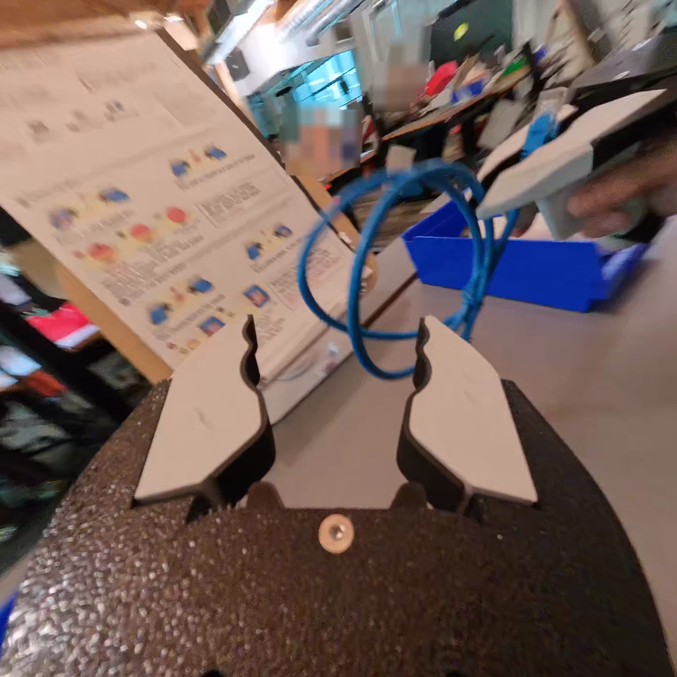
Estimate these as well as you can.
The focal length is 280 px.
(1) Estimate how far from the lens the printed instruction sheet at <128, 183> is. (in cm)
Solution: about 31.3 cm
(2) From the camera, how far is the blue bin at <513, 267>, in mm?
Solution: about 382 mm
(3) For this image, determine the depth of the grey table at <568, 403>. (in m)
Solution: about 0.280 m
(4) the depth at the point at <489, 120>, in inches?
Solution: about 132.9 in
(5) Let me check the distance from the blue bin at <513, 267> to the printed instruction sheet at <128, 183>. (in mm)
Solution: about 477 mm
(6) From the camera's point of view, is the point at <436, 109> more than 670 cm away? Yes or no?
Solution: no
